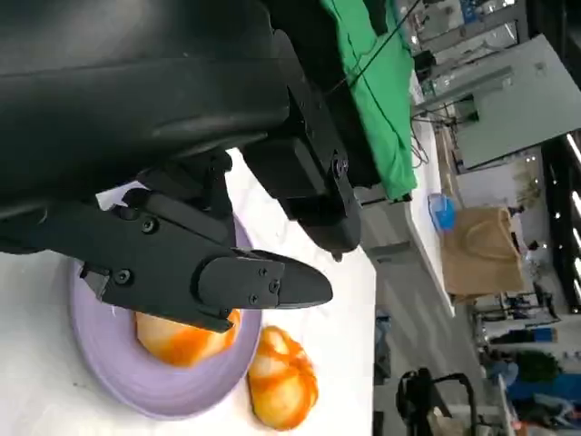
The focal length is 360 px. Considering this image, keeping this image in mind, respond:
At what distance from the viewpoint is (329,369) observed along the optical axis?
528 mm

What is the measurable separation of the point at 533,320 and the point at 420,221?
4.628 m

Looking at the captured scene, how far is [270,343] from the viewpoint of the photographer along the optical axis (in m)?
0.385

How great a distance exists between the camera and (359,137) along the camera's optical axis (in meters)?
0.800

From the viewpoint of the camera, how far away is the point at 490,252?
3.824 feet

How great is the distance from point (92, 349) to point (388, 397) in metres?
2.494

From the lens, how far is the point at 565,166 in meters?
4.653

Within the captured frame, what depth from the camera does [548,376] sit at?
406.9cm

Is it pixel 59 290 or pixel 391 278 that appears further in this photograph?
pixel 391 278

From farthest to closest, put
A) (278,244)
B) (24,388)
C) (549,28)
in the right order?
1. (549,28)
2. (278,244)
3. (24,388)

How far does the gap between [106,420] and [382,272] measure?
2.604 metres

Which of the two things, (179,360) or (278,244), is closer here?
(179,360)

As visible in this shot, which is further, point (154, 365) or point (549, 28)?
point (549, 28)

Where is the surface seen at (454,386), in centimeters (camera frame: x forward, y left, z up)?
(339.1, -152.1, -160.6)

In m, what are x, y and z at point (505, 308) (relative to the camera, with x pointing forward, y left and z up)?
(4.868, -2.882, -1.227)

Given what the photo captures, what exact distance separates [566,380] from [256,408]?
501.4cm

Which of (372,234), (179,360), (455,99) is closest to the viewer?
(179,360)

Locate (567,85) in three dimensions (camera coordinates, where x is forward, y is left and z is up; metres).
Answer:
(1.055, -0.813, 0.401)

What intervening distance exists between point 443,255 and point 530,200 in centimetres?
455.8

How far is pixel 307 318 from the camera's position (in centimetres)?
50.5

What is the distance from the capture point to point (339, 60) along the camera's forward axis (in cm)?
68.8

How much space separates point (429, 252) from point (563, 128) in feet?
1.639

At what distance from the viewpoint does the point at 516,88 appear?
3.828 feet
